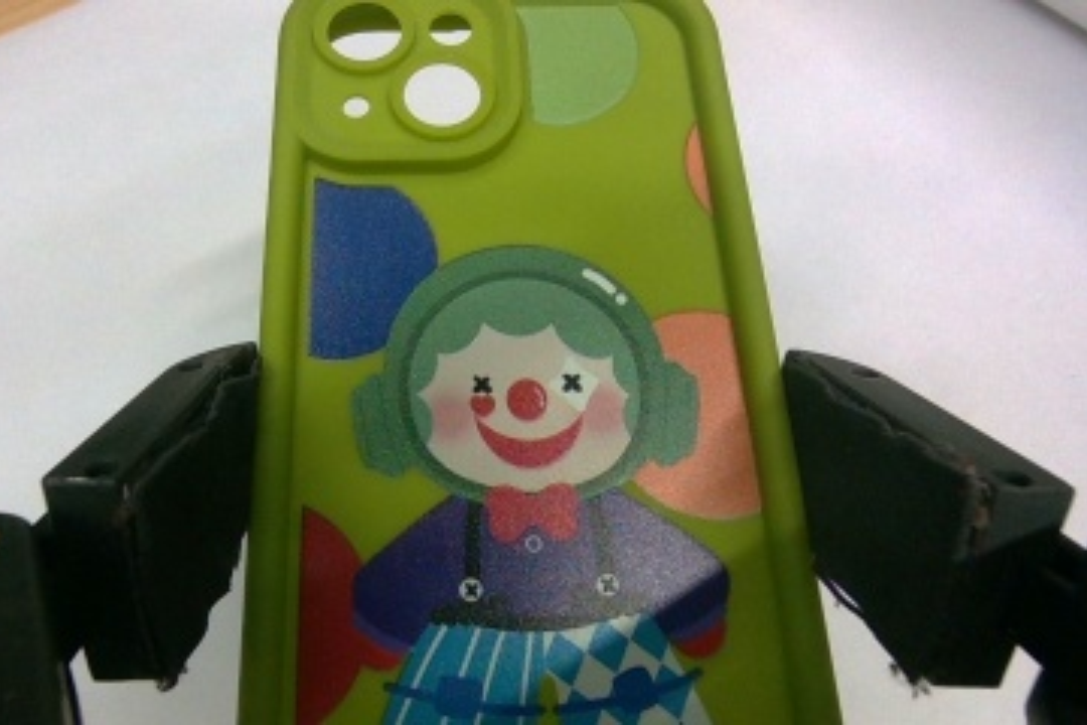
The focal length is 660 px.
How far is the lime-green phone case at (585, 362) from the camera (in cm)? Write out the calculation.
True size: about 6.6 cm
Edge pixels: (267, 362), (774, 362)
Size in pixels = 774 - 267 = 507 px
Distance = focal length * true size / size in pixels = 660 * 6.6 / 507 = 8.6 cm
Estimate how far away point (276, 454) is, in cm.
8.2
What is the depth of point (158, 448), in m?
0.067
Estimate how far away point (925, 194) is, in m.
0.192
